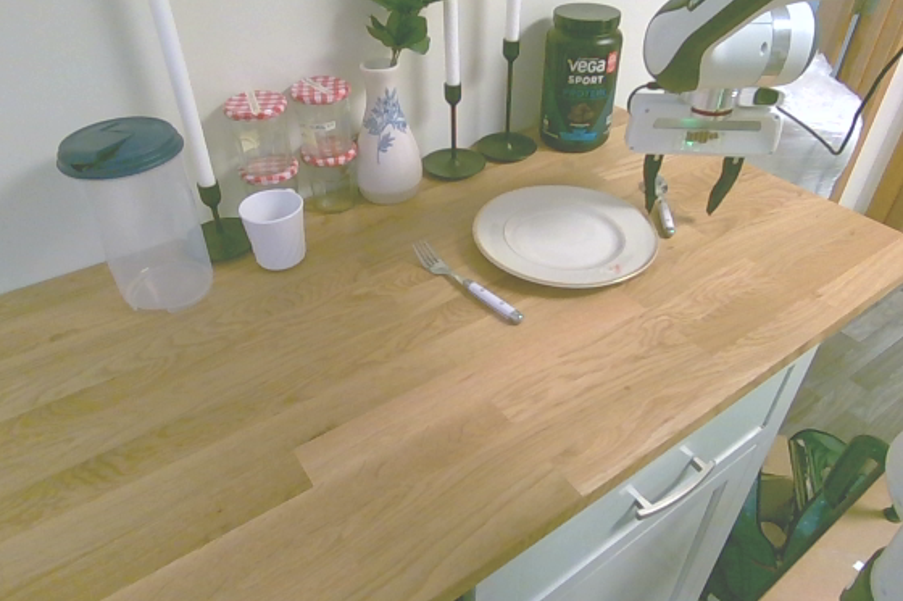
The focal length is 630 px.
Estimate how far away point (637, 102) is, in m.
0.836
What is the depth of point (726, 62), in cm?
65.9
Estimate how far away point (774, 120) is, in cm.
81.1
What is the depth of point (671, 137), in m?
0.846
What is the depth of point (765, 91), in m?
0.782
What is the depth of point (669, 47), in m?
0.657
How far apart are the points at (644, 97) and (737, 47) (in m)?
0.183
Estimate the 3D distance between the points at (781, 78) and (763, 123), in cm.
15.3
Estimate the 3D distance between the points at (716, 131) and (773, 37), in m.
0.194
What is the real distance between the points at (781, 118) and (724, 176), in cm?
10.4
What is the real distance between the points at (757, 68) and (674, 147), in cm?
19.4
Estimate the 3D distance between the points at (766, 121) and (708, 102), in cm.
9.5
